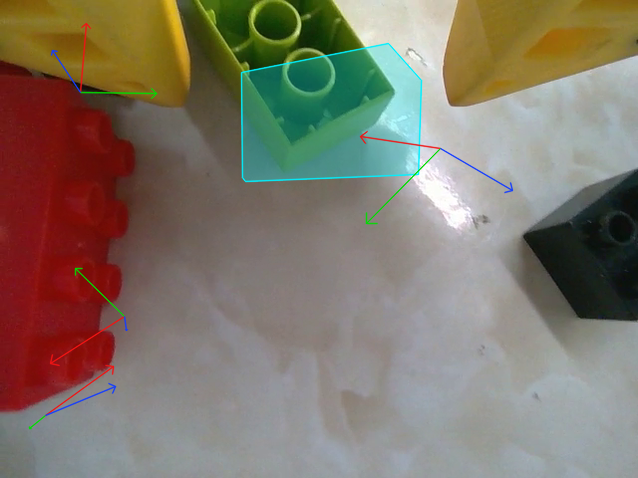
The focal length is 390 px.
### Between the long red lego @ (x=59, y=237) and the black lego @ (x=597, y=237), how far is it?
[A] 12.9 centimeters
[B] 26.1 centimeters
A

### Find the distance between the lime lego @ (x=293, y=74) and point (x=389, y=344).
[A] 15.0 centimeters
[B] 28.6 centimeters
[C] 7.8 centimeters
C

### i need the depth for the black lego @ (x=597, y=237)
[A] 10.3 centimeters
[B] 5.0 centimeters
A

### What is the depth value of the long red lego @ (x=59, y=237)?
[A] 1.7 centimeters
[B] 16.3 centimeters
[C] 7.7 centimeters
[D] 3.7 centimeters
C

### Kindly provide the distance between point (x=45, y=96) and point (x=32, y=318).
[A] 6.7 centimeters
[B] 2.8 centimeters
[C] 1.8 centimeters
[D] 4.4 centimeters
D

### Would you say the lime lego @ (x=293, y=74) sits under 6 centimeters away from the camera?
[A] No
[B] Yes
A

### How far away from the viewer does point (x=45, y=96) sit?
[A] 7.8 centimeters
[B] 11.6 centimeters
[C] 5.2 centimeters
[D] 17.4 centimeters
A

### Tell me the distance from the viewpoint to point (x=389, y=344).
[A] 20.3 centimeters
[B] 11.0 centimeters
B

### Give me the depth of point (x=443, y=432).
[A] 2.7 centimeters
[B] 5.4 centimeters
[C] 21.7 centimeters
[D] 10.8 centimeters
D

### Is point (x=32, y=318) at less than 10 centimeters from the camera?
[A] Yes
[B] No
A

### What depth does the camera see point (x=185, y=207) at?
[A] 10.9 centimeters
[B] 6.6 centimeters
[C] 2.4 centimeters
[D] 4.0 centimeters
A

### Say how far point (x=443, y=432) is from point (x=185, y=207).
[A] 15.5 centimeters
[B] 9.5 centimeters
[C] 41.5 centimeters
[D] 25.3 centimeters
B

